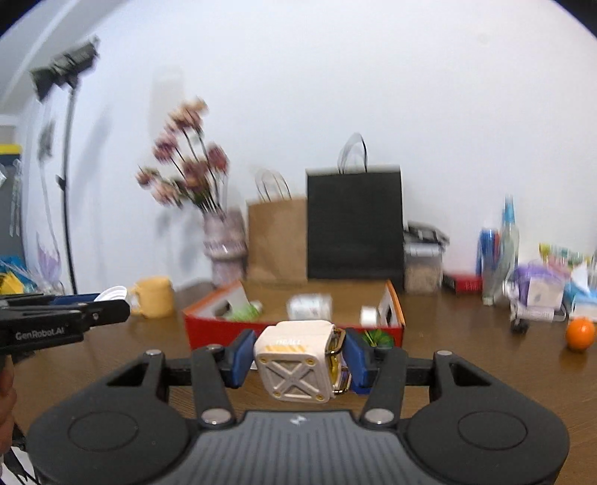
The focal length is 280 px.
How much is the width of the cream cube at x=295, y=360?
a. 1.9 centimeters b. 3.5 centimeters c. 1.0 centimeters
b
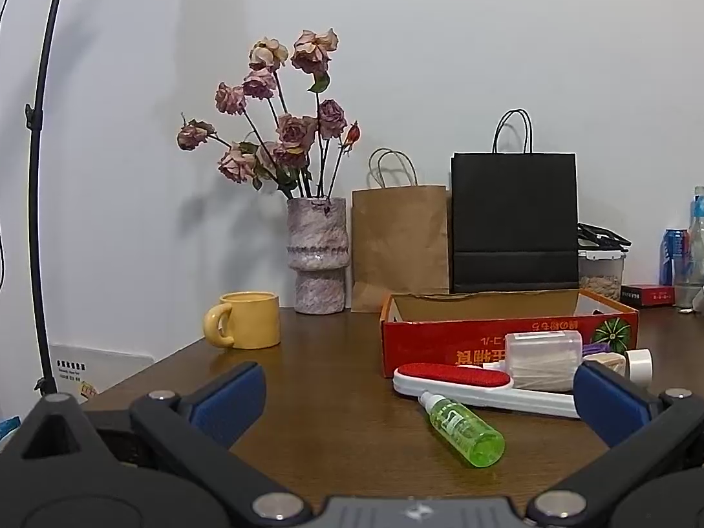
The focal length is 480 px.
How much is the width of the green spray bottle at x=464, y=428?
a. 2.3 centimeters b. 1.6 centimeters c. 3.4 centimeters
c
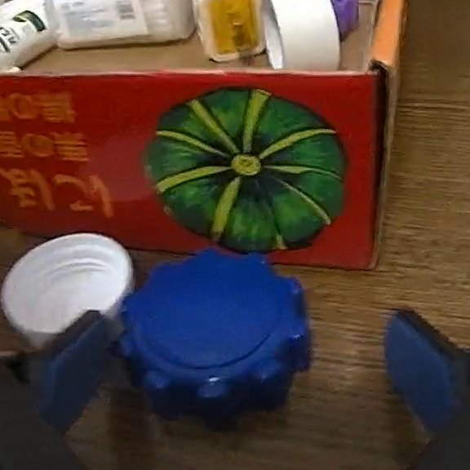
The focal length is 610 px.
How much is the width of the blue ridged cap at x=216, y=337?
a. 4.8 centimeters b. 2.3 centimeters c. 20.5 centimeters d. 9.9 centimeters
a
